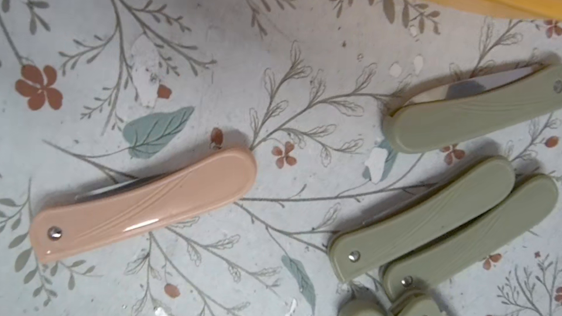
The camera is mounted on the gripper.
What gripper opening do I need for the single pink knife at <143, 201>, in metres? 0.021 metres
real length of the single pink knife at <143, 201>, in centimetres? 10.0 centimetres
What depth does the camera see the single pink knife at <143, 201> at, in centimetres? 17.0 centimetres
